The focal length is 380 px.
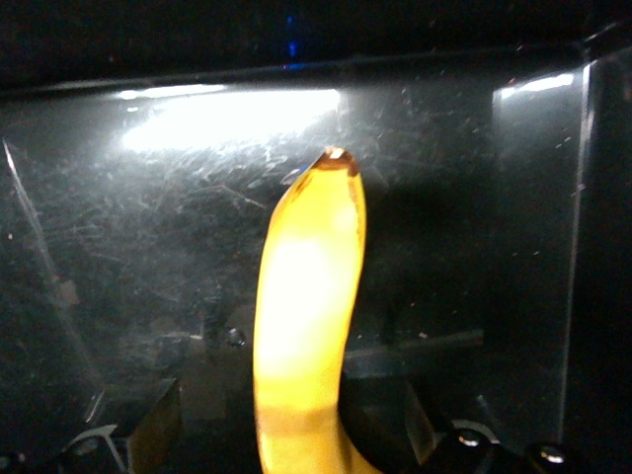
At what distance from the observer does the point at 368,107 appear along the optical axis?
0.149m

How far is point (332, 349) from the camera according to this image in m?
0.138

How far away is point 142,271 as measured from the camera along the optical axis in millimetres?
164

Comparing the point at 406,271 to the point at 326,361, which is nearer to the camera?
the point at 326,361

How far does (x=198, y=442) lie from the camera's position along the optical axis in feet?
0.609

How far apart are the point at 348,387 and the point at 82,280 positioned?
12.8 cm

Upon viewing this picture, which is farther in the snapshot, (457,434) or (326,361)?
(326,361)

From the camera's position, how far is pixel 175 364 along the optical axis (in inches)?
6.90

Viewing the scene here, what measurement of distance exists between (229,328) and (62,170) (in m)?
0.095

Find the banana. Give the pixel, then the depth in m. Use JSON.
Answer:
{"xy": [306, 327], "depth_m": 0.132}

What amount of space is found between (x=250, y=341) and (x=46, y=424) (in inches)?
4.30

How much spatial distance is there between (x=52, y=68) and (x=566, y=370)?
24.1 cm

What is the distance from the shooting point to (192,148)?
0.152 meters

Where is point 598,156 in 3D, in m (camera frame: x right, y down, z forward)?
(0.109, -0.033, 0.147)

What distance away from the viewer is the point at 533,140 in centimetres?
15.2

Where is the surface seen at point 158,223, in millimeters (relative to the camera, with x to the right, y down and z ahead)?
(-67, -7, 159)

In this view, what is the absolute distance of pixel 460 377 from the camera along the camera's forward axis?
0.178m

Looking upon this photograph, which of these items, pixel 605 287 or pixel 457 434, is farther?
pixel 605 287
